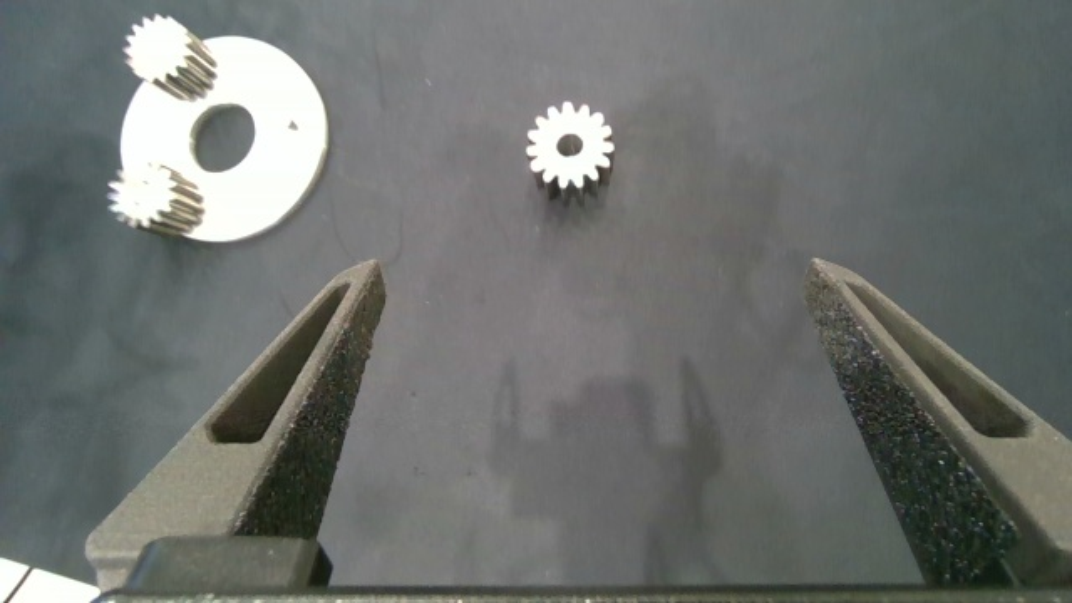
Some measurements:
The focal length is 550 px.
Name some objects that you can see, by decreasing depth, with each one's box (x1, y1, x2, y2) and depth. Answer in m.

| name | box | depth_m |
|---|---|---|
| white object | [121, 37, 328, 241] | 0.353 |
| white plastic gear | [126, 15, 216, 100] | 0.340 |
| white plastic gear | [107, 166, 203, 234] | 0.328 |
| white plastic gear | [526, 102, 615, 198] | 0.323 |

